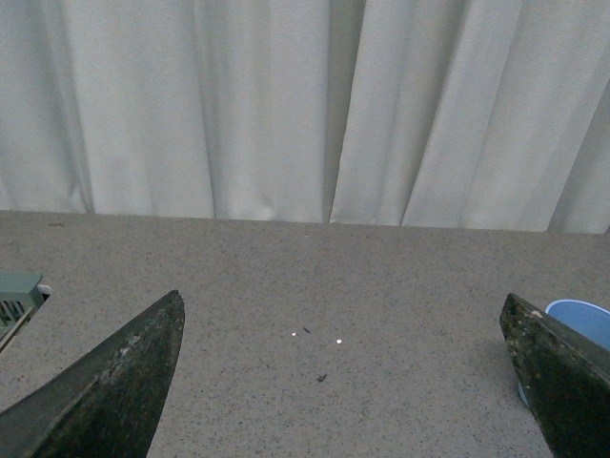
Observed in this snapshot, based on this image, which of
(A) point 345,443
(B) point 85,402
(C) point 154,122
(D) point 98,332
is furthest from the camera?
(C) point 154,122

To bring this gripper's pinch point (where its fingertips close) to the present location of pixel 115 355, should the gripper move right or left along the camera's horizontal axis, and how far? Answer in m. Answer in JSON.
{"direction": "left", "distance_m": 0.046}

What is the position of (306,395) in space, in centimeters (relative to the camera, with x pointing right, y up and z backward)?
(0.2, -16.2, -38.3)

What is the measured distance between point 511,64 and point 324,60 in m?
0.26

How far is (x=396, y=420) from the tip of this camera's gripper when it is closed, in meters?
0.32

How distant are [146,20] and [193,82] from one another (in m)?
0.09

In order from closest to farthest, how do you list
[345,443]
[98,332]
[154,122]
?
[345,443]
[98,332]
[154,122]

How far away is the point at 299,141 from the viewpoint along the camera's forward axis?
581 mm

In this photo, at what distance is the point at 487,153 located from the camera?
1.960 ft

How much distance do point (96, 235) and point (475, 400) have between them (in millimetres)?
572

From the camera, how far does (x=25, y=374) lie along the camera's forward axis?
0.39 meters

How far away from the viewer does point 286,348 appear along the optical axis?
1.414 ft

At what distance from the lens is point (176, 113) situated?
0.56 m

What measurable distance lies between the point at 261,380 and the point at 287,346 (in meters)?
0.05

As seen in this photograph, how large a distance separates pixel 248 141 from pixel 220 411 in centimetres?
38.9

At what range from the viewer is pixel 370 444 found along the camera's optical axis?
34.6 cm

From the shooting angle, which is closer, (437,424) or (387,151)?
(437,424)

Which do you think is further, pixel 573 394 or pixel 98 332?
pixel 98 332

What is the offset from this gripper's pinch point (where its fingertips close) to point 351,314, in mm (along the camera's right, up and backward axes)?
(48, -82, -379)

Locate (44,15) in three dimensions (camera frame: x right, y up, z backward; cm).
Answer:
(-35.0, 29.4, -50.7)

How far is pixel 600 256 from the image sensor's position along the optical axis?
621 mm

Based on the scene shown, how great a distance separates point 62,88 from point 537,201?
2.535 feet

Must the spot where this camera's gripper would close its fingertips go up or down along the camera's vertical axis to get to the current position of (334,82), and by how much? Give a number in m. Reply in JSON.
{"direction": "up", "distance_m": 0.239}

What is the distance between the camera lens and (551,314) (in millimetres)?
363

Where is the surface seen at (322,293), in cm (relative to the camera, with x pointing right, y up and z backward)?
(2.4, -7.8, -51.1)

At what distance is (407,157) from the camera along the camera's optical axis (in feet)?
1.98

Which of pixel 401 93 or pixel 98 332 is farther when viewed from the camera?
pixel 401 93
